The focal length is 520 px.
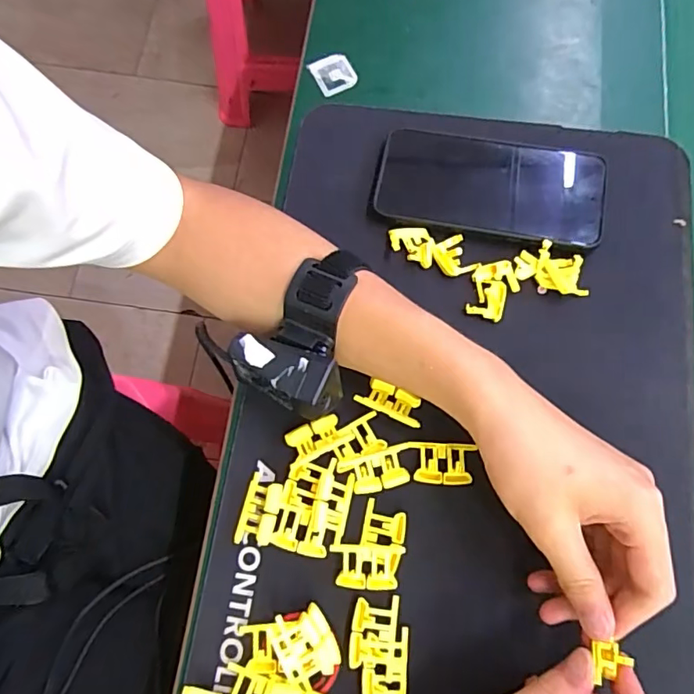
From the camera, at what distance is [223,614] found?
320 millimetres

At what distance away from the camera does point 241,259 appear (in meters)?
0.32

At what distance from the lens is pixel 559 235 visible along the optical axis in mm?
369

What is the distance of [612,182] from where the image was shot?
38.6cm

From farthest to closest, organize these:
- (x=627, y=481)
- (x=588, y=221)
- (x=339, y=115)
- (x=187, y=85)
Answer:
1. (x=187, y=85)
2. (x=339, y=115)
3. (x=588, y=221)
4. (x=627, y=481)

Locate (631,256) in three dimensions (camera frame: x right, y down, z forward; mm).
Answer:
(203, -65, 372)

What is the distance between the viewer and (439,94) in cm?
42.5

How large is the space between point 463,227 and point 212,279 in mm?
182

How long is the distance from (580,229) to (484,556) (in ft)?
0.77

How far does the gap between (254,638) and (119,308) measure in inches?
38.82

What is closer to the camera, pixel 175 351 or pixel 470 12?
pixel 470 12

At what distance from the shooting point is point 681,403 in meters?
0.35

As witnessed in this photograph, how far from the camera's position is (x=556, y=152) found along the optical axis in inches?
15.44

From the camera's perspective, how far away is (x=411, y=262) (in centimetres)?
38.0

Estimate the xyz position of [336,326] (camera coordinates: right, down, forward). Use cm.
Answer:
(-0.6, -1.2, 30.5)

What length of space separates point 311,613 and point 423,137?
343mm

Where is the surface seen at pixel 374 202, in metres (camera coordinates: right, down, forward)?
(0.021, -0.107, 0.385)

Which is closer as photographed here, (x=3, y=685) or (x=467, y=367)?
(x=467, y=367)

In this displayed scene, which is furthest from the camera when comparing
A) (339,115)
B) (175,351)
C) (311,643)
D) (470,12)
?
(175,351)

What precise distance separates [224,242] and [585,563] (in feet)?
0.89

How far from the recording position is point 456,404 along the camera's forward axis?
290 millimetres

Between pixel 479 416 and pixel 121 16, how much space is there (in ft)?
5.01

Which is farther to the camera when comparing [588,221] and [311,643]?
[588,221]
